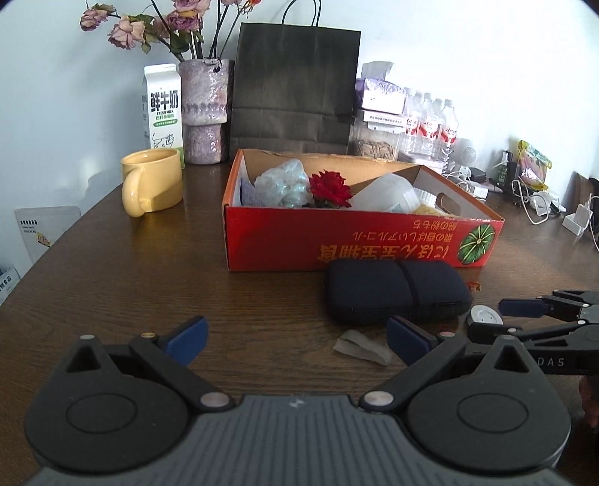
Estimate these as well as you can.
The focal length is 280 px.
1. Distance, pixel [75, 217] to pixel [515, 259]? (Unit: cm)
Approximately 117.2 cm
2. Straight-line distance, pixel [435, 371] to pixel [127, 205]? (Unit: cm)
Approximately 35.9 cm
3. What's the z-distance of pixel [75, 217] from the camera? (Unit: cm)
Approximately 72.6 cm
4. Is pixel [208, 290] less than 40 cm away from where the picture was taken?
Yes
